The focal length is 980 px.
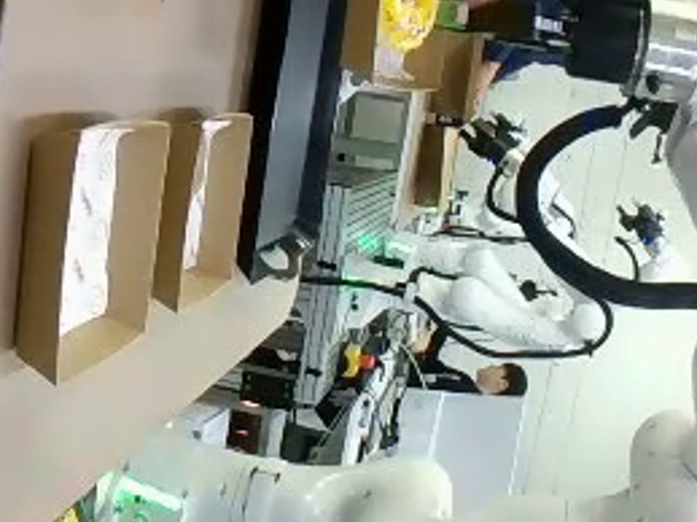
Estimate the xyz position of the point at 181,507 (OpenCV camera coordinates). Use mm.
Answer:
(-193, 286, 1098)

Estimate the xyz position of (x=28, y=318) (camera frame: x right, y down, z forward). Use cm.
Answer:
(-17.8, 3.2, 52.2)

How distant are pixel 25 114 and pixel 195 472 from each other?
27.69 inches

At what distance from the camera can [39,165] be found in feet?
1.682

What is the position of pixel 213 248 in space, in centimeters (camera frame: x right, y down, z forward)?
(-11.5, -1.1, 82.9)

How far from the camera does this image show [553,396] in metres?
4.396

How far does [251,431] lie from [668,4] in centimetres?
254.1

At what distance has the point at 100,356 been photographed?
598 mm

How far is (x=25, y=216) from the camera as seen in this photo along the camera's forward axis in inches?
20.36

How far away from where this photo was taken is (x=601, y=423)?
14.418ft

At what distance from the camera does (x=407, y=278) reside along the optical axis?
3432 millimetres

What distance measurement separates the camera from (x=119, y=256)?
2.084ft

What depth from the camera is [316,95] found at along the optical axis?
42.58 inches

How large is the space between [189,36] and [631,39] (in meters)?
0.346

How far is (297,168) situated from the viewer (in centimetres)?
104.2

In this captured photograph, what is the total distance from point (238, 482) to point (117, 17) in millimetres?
672
